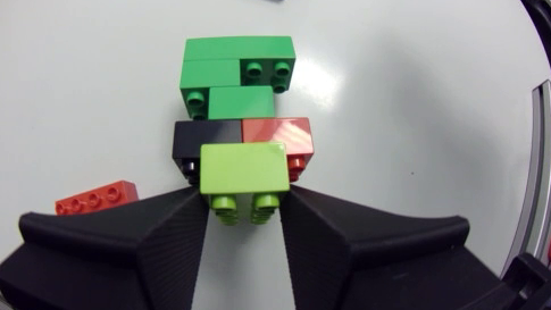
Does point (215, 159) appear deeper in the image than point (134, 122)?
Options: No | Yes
No
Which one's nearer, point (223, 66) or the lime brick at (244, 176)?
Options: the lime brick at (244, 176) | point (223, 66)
the lime brick at (244, 176)
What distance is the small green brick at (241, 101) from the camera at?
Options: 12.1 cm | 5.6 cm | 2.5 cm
12.1 cm
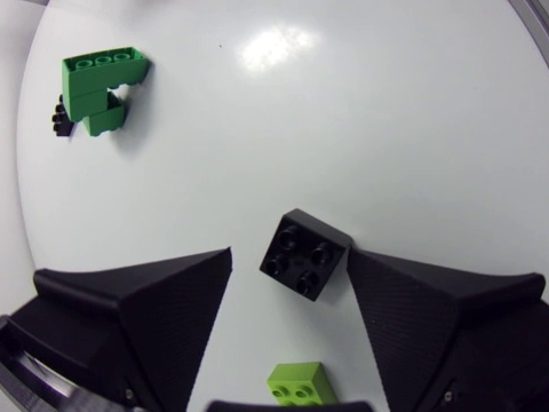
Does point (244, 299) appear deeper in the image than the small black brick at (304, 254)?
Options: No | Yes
Yes
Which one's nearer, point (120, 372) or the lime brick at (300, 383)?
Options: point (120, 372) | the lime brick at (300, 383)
point (120, 372)
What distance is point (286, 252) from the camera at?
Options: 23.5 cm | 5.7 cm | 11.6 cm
11.6 cm
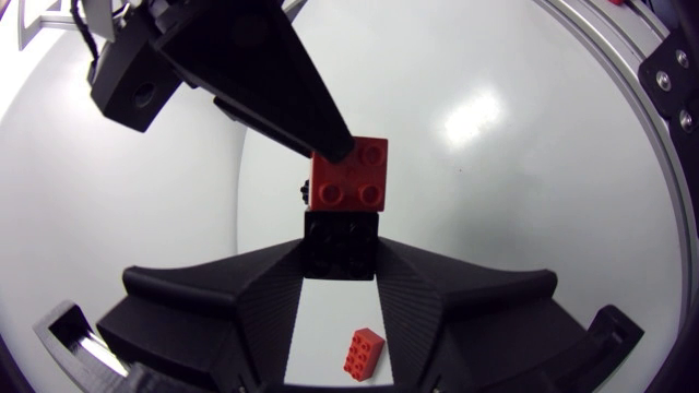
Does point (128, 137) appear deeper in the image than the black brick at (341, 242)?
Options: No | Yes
Yes
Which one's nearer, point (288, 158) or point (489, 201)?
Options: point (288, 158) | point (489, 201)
point (489, 201)
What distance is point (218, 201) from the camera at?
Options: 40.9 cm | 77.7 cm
77.7 cm
